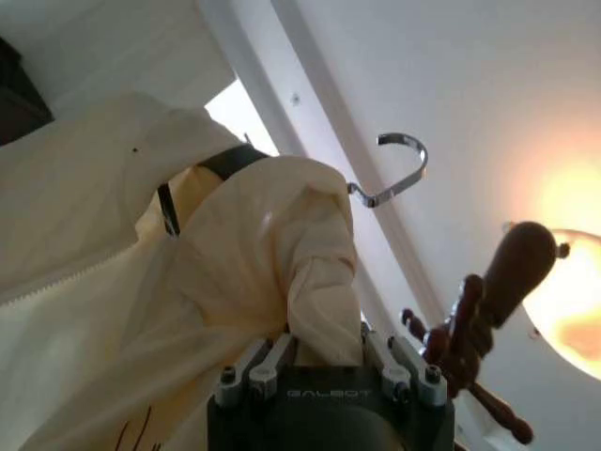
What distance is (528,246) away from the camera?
56.7 centimetres

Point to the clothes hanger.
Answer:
[233,162]

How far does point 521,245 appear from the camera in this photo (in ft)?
1.862

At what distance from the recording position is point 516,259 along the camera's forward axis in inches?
22.35
